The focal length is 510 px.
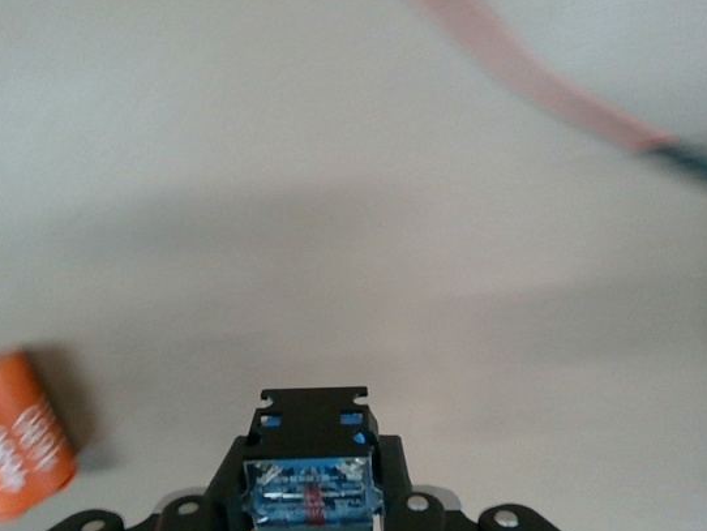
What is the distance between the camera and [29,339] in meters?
0.276

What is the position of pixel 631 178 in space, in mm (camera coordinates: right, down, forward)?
(126, -39, 228)

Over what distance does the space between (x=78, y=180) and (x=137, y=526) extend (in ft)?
0.610

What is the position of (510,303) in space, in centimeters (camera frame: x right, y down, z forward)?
(7.8, 1.9, 25.0)

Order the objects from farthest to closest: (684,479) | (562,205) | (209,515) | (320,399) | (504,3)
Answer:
(684,479) → (562,205) → (504,3) → (320,399) → (209,515)

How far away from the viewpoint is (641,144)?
0.223m

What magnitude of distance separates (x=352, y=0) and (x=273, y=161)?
0.252 feet

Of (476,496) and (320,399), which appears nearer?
(320,399)

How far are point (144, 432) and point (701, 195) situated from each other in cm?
31.3

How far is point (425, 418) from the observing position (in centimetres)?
27.2

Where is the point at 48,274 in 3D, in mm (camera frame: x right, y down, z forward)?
(-160, 5, 262)

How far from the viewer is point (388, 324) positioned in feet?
0.845

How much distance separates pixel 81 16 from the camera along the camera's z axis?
0.222 m

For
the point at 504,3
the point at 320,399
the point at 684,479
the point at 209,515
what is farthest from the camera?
the point at 684,479

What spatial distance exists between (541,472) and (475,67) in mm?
216

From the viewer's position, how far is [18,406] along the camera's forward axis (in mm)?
259

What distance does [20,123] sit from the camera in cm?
23.9

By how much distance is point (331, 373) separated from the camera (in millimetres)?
268

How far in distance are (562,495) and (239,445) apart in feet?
0.706

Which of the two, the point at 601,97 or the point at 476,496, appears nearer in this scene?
the point at 601,97

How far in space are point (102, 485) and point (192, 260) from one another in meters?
0.163

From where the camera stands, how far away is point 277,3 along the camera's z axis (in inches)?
8.50

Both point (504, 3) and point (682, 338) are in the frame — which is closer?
point (504, 3)
